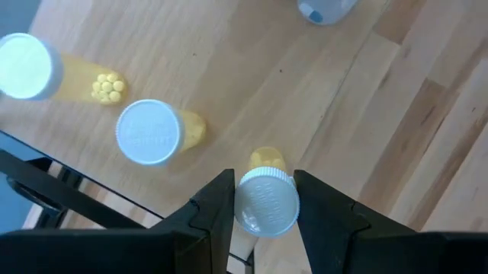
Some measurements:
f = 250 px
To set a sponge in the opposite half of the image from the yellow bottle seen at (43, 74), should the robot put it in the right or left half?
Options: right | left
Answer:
right
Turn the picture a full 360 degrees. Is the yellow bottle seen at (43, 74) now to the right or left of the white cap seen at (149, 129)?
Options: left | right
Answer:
left
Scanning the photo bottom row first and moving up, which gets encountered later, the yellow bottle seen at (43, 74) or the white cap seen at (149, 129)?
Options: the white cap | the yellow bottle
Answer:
the yellow bottle
